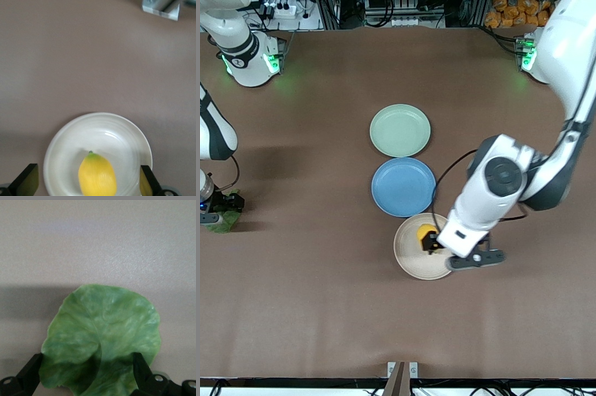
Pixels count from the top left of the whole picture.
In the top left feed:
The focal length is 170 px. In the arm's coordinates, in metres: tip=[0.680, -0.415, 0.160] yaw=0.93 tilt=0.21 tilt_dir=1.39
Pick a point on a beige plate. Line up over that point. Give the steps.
Beige plate: pixel (59, 155)
Going straight down, the gripper lands at: (78, 143)
Error right in the image ≈ -0.035 m
Error up in the image ≈ -0.020 m
Image right, in the arm's axes = (cos(yaw), sin(yaw)) = (cos(0.93), sin(0.93)) = (0.598, 0.802)
Image up, in the arm's axes = (-sin(yaw), cos(yaw)) = (-0.802, 0.598)
Move = error right × image right + error up × image up = -0.035 × (0.598, 0.802) + (-0.020) × (-0.802, 0.598) = (-0.005, -0.040) m
Goal = tip + move = (0.680, -0.415) + (-0.005, -0.040) = (0.675, -0.455) m
Length of the move = √((-0.005)² + (-0.040)²) = 0.040 m
Lined up before the move (within 0.02 m)? 0.040 ≥ 0.02, so no
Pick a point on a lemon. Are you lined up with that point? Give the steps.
Lemon: pixel (97, 179)
Going straight down, the gripper lands at: (78, 143)
Error right in the image ≈ 0.023 m
Error up in the image ≈ -0.046 m
Image right, in the arm's axes = (cos(yaw), sin(yaw)) = (cos(0.93), sin(0.93)) = (0.598, 0.802)
Image up, in the arm's axes = (-sin(yaw), cos(yaw)) = (-0.802, 0.598)
Move = error right × image right + error up × image up = 0.023 × (0.598, 0.802) + (-0.046) × (-0.802, 0.598) = (0.051, -0.009) m
Goal = tip + move = (0.680, -0.415) + (0.051, -0.009) = (0.731, -0.424) m
Length of the move = √(0.051² + (-0.009)²) = 0.052 m
Lined up (within 0.02 m)? 0.052 ≥ 0.02, so no
